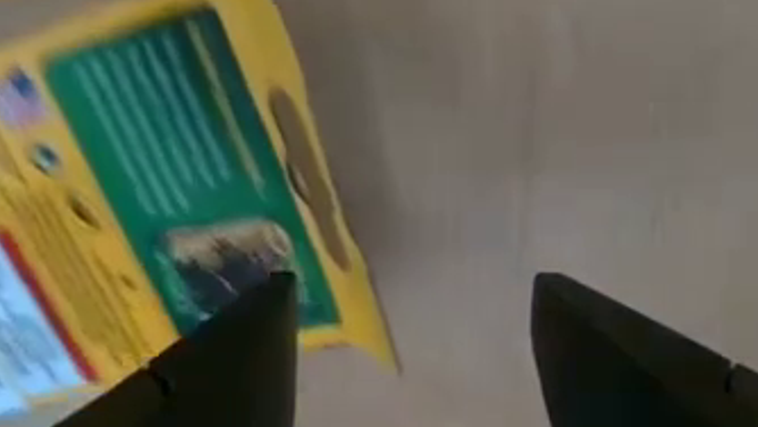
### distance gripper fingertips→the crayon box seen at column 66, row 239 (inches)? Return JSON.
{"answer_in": 3}

